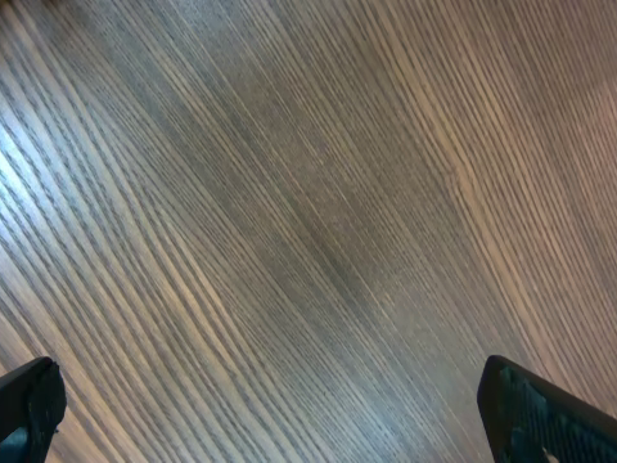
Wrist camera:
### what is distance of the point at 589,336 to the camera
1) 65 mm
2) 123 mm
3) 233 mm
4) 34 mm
3

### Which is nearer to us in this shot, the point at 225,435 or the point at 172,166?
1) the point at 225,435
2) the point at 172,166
2

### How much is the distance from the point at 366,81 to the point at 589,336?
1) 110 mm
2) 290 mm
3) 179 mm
3

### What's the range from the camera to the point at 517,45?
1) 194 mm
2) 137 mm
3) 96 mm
1

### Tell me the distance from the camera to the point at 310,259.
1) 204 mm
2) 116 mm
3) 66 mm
1

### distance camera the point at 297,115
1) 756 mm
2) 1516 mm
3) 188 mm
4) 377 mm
3

